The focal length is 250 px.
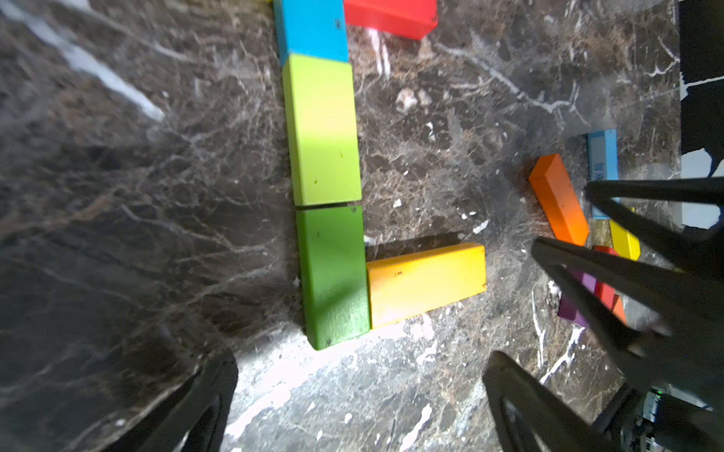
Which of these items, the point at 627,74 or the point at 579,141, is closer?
the point at 579,141

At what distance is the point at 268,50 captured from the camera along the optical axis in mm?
116

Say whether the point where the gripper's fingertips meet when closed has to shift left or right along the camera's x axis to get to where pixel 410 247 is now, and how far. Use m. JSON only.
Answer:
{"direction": "right", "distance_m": 0.034}

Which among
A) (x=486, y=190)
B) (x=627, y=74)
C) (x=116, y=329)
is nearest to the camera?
(x=116, y=329)

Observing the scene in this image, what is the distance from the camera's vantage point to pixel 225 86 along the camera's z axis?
108mm

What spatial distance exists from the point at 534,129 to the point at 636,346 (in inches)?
6.48

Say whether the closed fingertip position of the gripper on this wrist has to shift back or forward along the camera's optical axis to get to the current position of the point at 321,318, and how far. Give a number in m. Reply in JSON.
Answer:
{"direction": "forward", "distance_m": 0.020}

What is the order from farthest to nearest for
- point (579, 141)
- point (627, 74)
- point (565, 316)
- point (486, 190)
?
point (627, 74), point (579, 141), point (565, 316), point (486, 190)

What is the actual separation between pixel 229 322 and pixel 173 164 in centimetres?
6.5

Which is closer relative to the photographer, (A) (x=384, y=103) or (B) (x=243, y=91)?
(B) (x=243, y=91)

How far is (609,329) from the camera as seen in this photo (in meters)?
0.139

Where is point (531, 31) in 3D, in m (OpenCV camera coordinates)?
(0.150, -0.150, 0.216)

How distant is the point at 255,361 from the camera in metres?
0.116

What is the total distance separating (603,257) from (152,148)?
211mm

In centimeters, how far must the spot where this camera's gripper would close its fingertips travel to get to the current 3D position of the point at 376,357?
5.9

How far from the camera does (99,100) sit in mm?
89

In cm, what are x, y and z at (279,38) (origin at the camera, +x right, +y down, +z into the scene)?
(-3.3, -7.4, 11.1)

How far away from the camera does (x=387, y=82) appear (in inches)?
5.78

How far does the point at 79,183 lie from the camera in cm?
8.7

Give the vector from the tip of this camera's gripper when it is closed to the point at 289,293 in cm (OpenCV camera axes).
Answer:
(-3.2, -1.6, 2.8)

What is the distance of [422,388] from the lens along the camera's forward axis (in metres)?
0.164

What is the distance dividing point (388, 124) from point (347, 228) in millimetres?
66

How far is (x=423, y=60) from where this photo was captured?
0.523 ft

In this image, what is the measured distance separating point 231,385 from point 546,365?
279 millimetres

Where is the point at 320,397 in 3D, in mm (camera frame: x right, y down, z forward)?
(-18, 86, 131)

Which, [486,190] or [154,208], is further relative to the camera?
[486,190]

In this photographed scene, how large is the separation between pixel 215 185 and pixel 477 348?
20.0 cm
